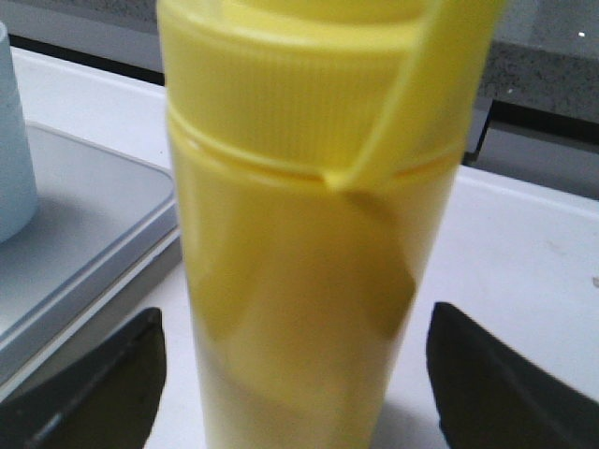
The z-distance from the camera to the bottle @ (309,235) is 8.5 cm.
